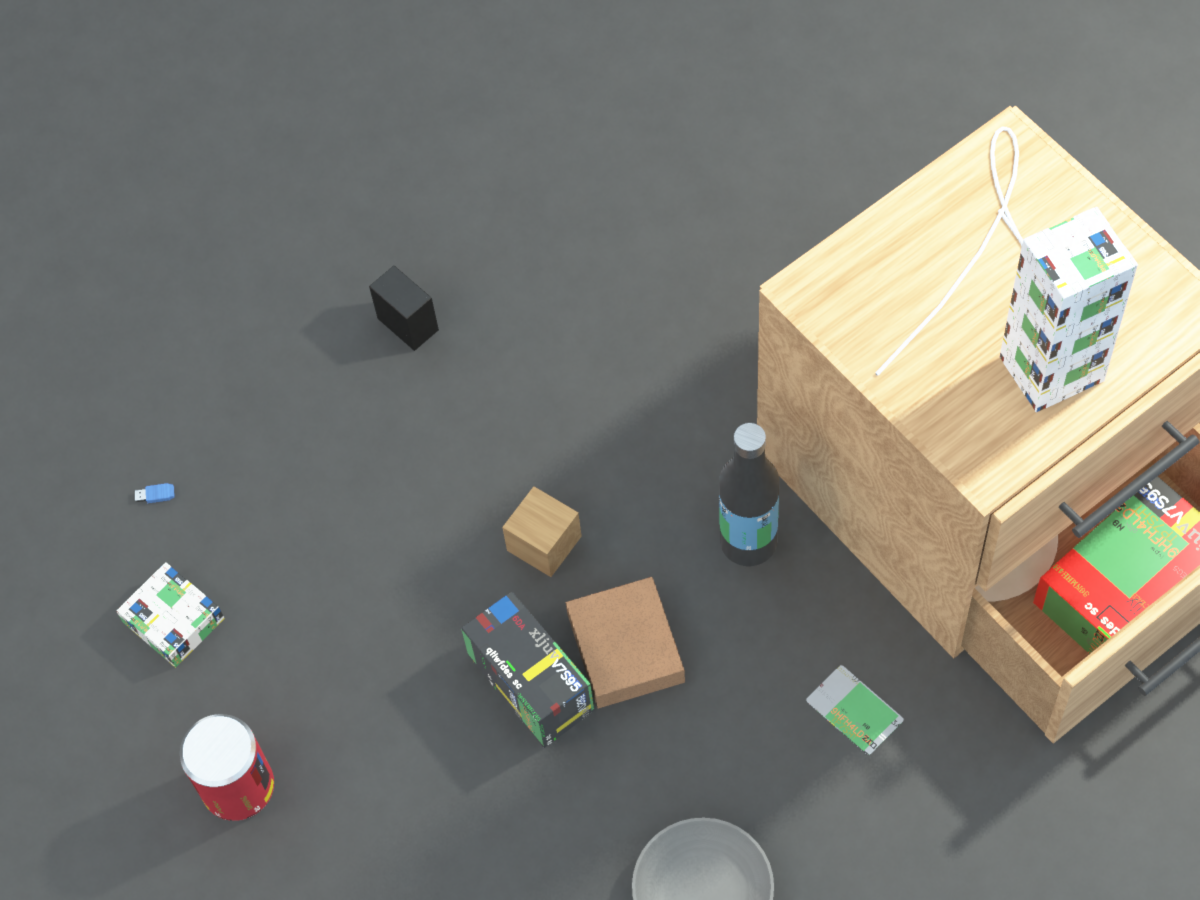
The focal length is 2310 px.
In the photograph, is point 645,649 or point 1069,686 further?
point 645,649

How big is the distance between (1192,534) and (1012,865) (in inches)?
14.98

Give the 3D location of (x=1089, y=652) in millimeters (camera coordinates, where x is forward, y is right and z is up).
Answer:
(2334, 493, -204)

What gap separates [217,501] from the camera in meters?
2.481

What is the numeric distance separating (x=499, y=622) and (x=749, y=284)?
51.4 centimetres

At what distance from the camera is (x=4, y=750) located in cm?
236.0

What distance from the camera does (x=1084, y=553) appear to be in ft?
7.611

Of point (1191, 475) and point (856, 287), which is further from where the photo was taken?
point (1191, 475)

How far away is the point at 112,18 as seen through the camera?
279.5cm

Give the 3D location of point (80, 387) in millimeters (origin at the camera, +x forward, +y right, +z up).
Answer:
(2556, -574, 69)

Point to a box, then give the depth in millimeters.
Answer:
(1066, 308), 1952 millimeters

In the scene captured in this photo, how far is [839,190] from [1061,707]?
698 millimetres

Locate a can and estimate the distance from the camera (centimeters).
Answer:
(227,767), 222.2 centimeters

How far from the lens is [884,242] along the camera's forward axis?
220.3 cm

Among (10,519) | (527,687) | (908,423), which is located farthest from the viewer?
(10,519)

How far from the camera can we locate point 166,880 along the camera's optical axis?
228.7cm

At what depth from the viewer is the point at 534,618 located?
91.22 inches

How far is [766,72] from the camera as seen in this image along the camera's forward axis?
2707mm

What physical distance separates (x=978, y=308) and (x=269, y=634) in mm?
806
